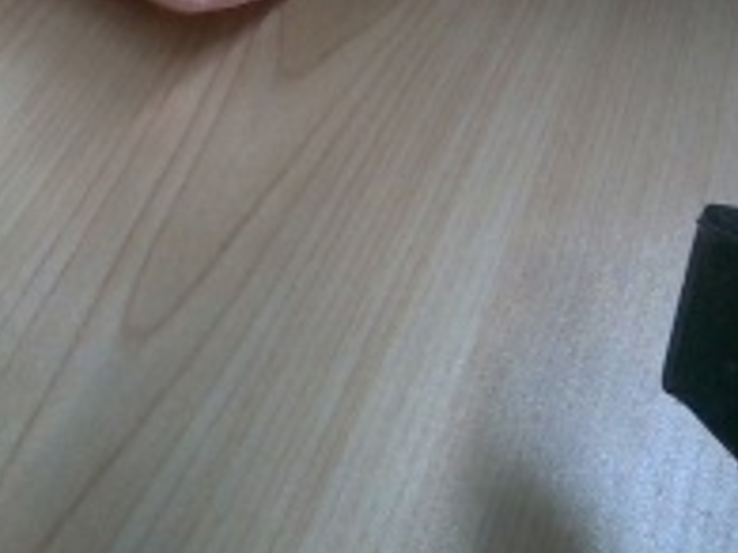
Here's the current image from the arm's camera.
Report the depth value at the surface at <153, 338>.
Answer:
122 mm.
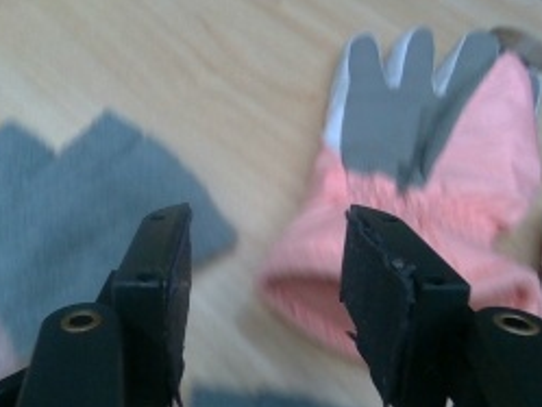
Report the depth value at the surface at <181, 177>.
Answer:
217 mm.
